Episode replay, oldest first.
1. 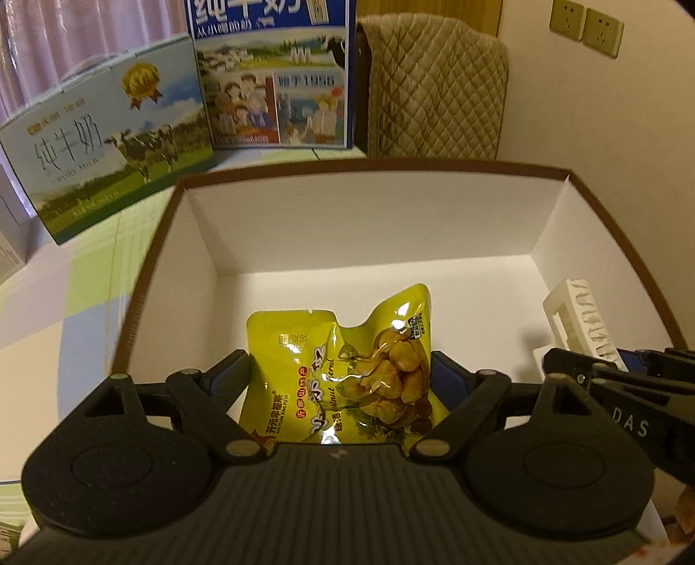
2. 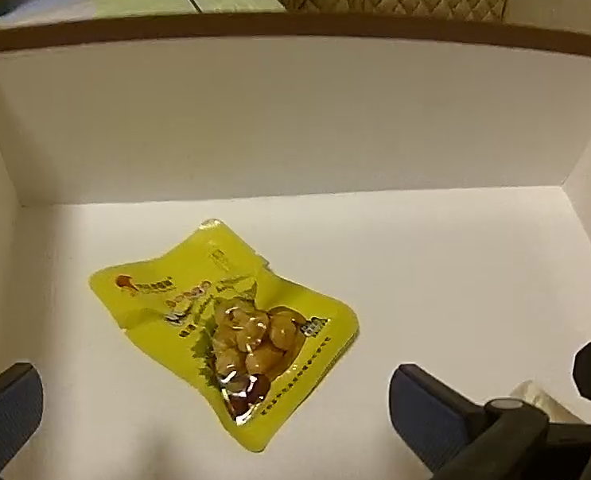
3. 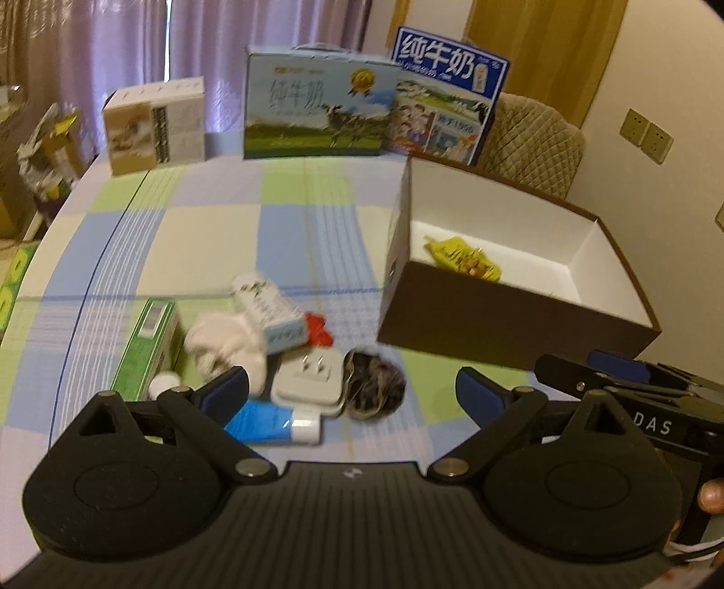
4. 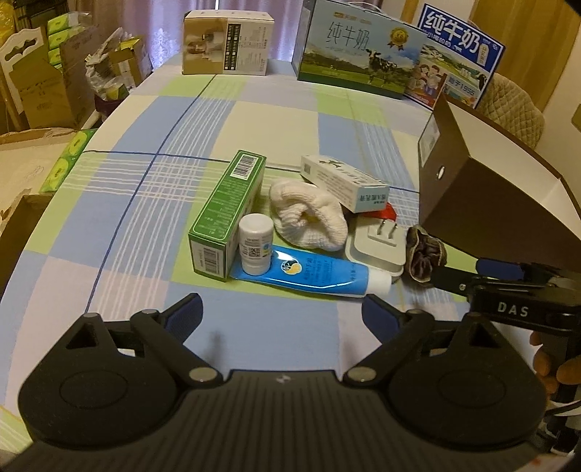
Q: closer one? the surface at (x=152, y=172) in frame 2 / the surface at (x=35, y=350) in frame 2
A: surface at (x=35, y=350) in frame 2
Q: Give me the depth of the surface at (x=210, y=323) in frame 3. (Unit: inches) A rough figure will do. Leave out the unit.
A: 11
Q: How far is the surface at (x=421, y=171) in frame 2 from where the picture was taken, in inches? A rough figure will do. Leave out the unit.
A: 13
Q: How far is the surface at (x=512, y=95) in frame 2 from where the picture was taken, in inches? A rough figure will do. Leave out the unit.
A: 12
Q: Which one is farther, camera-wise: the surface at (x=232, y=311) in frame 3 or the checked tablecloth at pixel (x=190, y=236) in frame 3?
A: checked tablecloth at pixel (x=190, y=236) in frame 3
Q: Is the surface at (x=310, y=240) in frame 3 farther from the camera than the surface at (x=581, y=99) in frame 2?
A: yes
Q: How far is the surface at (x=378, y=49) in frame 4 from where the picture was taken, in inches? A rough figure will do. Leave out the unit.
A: 19
